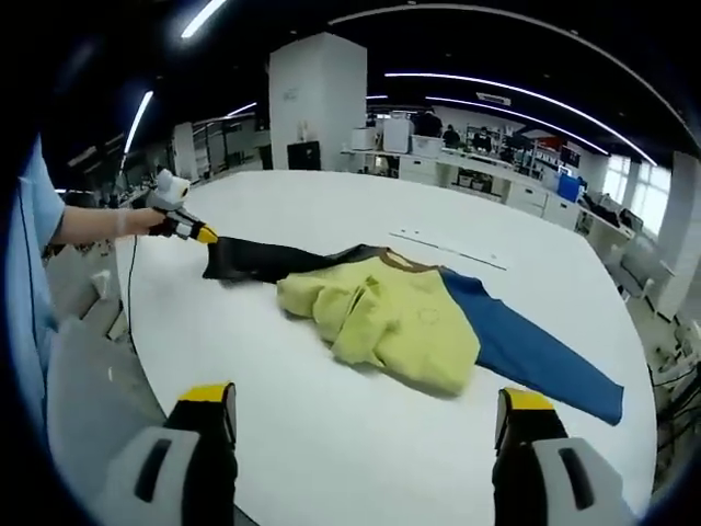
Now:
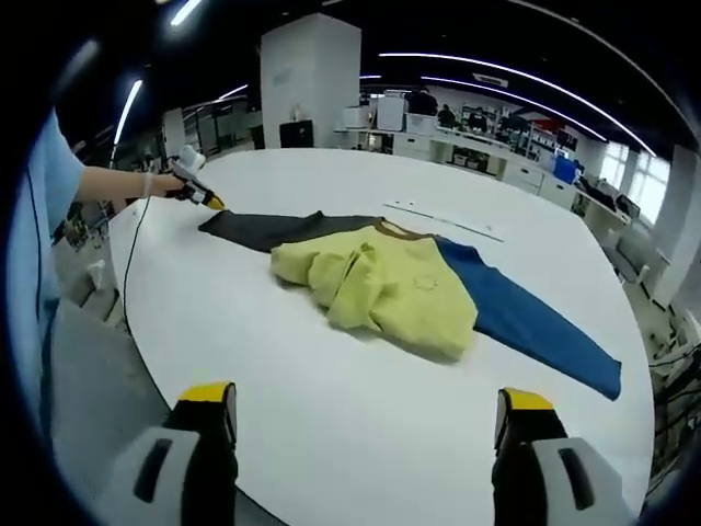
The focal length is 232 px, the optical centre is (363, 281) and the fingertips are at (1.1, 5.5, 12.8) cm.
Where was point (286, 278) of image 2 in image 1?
[291, 311]
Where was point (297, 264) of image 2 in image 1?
[302, 298]
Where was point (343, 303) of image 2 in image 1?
[348, 339]
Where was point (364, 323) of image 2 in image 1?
[367, 359]
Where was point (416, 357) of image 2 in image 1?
[419, 393]
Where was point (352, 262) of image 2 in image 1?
[357, 297]
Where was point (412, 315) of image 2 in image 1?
[416, 351]
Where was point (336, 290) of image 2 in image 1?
[341, 326]
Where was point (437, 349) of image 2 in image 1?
[440, 385]
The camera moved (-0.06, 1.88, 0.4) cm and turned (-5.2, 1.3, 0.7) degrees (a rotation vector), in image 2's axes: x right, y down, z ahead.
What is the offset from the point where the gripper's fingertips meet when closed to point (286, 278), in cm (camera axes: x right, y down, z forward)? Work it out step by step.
In image 1: (291, 311)
Lens distortion: small
Corrected for the turn = (291, 311) rotated by (5.2, -1.3, -0.7) degrees = (286, 291)
Parallax in y = 291 - 278 = 13 px
Pixels from centre = 291 - 281 = 10 px
Depth = (focal length * move down - pixels from centre * move ahead) / parallax = (232 * 1.88 - 10 * 0.4) / 13 = (436.16 - 4) / 13 = 432.16 / 13 = 33.2 cm
Right of the camera ≈ -11.4 cm
Down from the camera ≈ -0.4 cm
From the fingertips = (right, down, depth) - fingertips = (-11.4, -0.4, 33.2) - (1.1, 5.5, 12.8) = (-12.5, -5.9, 20.4) cm
Is that point where the fingertips would close? no
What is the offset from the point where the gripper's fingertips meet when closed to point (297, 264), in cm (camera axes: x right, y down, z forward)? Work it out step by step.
In image 1: (302, 298)
Lens distortion: small
Corrected for the turn = (302, 298) rotated by (5.2, -1.3, -0.7) degrees = (297, 278)
Parallax in y = 278 - 264 = 14 px
Pixels from centre = 278 - 281 = -3 px
Depth = (focal length * move down - pixels from centre * move ahead) / parallax = (232 * 1.88 - (-3) * 0.4) / 14 = (436.16 - (-1.2)) / 14 = 437.36 / 14 = 31.2 cm
Right of the camera ≈ -9.1 cm
Down from the camera ≈ -2.3 cm
From the fingertips = (right, down, depth) - fingertips = (-9.1, -2.3, 31.2) - (1.1, 5.5, 12.8) = (-10.2, -7.8, 18.4) cm
Is that point where the fingertips would close? no
